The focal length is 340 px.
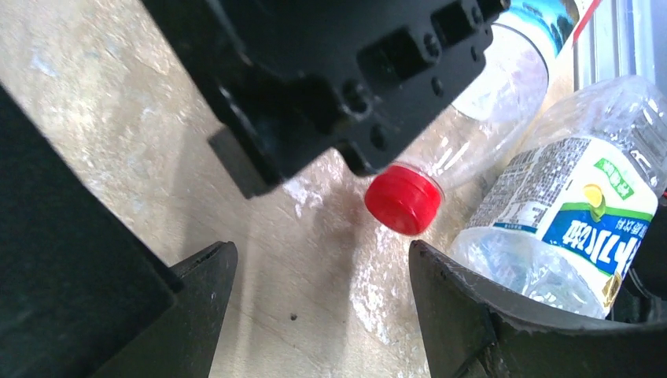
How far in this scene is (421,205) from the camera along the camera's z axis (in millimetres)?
141

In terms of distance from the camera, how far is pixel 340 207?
0.178 m

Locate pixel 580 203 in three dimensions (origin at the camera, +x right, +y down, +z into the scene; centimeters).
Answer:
(11.1, 0.5, 15.3)

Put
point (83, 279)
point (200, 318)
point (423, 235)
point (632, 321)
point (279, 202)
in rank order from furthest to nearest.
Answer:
point (632, 321) > point (423, 235) > point (279, 202) > point (200, 318) > point (83, 279)

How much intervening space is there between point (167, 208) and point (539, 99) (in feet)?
0.593

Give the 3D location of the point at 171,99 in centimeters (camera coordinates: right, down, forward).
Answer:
(-7.7, -4.3, 15.5)

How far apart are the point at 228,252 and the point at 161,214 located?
0.122ft

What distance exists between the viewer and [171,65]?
0.518 ft

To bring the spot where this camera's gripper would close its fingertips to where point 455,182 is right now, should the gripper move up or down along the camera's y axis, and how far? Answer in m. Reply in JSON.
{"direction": "up", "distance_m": 0.029}

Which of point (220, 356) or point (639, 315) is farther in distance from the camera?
point (639, 315)

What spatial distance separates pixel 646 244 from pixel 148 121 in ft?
0.995

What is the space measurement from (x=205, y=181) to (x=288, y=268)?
5.6 cm

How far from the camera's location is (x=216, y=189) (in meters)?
0.157

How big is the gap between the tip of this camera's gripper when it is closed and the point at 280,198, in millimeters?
35

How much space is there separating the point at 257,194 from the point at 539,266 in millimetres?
147

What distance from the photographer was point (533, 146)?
19.6 centimetres

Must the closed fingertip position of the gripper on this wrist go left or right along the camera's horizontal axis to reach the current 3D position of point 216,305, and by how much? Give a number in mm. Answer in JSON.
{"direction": "left", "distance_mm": 37}

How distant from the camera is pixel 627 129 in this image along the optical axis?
0.568ft

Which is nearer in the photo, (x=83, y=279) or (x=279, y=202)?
(x=83, y=279)

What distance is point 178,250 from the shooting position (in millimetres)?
147

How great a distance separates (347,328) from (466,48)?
0.142m

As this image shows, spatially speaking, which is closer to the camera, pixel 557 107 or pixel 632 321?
pixel 557 107

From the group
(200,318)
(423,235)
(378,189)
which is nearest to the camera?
(200,318)

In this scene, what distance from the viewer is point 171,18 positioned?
0.108ft

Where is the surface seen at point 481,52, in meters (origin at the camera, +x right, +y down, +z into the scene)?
(0.031, -0.030, 0.073)

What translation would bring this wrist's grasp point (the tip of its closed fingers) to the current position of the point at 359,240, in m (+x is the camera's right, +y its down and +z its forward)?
(0.018, 0.001, 0.031)

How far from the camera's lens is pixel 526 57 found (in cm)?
15.2
